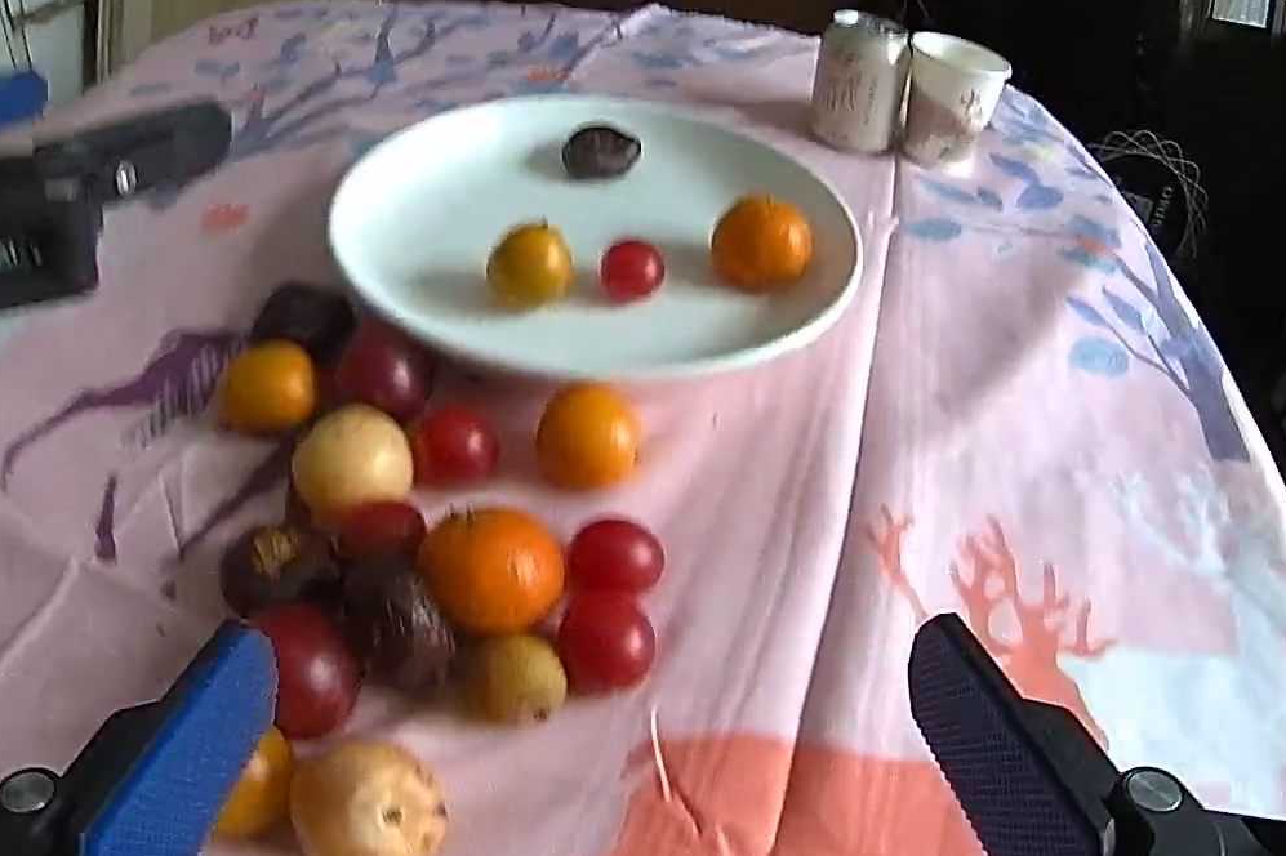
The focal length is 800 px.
<question>Which would need a bigger patch of clear table to be put down, the paper cup or the red cherry tomato at 606,637?</question>
<answer>The paper cup.</answer>
<question>Pulling a blind down over this picture from the top, which disappears first: the red cherry tomato at 606,637 or the paper cup?</question>
<answer>The paper cup.</answer>
<question>If objects were handed over in order from the top of the image to the bottom, which of the paper cup or the red cherry tomato at 606,637 would be handed over last?</question>
<answer>The red cherry tomato.</answer>
<question>If I poke the right side of the red cherry tomato at 606,637, as seen in the image, does it move closer to the paper cup?</question>
<answer>No.</answer>
<question>If a scanner bar swept this photo starting at its right side, which would it pass over sooner, the red cherry tomato at 606,637 or the paper cup?</question>
<answer>The paper cup.</answer>
<question>Would it be wrong to call the paper cup the larger one compared with the red cherry tomato at 606,637?</question>
<answer>No.</answer>
